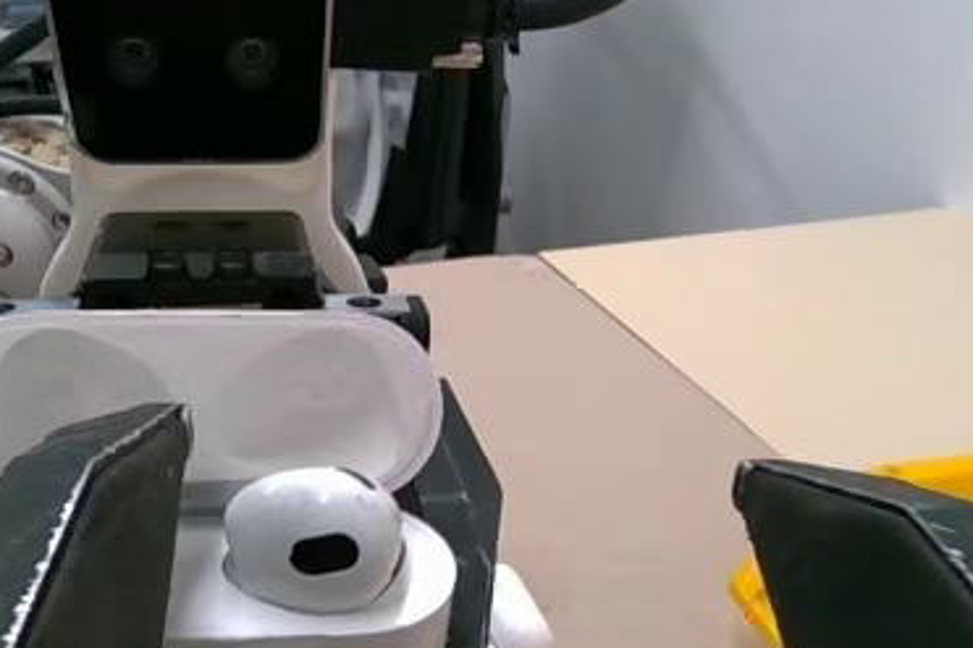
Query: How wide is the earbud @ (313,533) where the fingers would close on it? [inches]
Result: About 0.7 in.
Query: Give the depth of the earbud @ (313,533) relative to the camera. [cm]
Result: About 10.3 cm.
